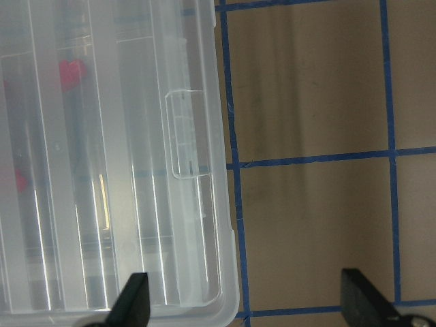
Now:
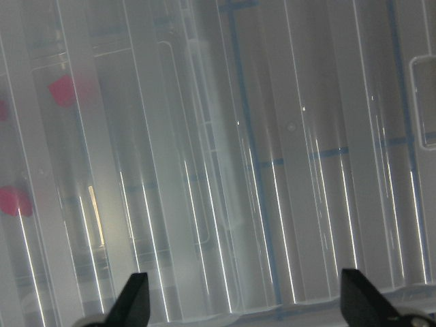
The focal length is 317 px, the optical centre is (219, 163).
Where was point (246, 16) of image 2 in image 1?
[240, 18]
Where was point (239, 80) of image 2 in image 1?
[227, 79]
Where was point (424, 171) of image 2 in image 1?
[404, 187]
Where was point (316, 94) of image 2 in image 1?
[302, 100]
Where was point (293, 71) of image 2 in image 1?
[281, 75]
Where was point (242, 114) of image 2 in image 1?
[227, 114]
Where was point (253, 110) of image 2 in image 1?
[238, 110]
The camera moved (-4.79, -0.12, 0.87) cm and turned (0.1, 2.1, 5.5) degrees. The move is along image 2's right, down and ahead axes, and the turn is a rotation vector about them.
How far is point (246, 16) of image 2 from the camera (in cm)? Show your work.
Same point in image 1: (240, 18)
Lens distortion: small
Corrected for the turn = (240, 18) rotated by (-0.1, -2.1, -5.5) degrees = (214, 18)
Disparity in x = 214 - 246 = -32 px
Pixels from centre = 214 - 219 = -5 px
Depth = (focal length * move right - pixels from centre * move ahead) / disparity = (317 * (-4.79) - (-5) * 0.87) / (-32) = (-1518.43 - (-4.35)) / (-32) = -1514.08 / (-32) = 47.3 cm
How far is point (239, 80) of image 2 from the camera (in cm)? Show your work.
Same point in image 1: (227, 79)
Lens distortion: small
Corrected for the turn = (227, 79) rotated by (-0.1, -2.1, -5.5) degrees = (207, 80)
Disparity in x = 207 - 239 = -32 px
Pixels from centre = 207 - 219 = -12 px
Depth = (focal length * move right - pixels from centre * move ahead) / disparity = (317 * (-4.79) - (-12) * 0.87) / (-32) = (-1518.43 - (-10.44)) / (-32) = -1507.99 / (-32) = 47.1 cm
